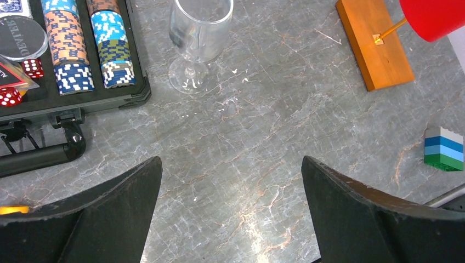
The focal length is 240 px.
<question>Distance the end effector must still advance to draw level with the case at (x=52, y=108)?
A) 38cm
B) 22cm
C) 13cm</question>
<answer>C)</answer>
<question>gripper has to go left to reach the case?
A) Yes
B) No</question>
<answer>A)</answer>
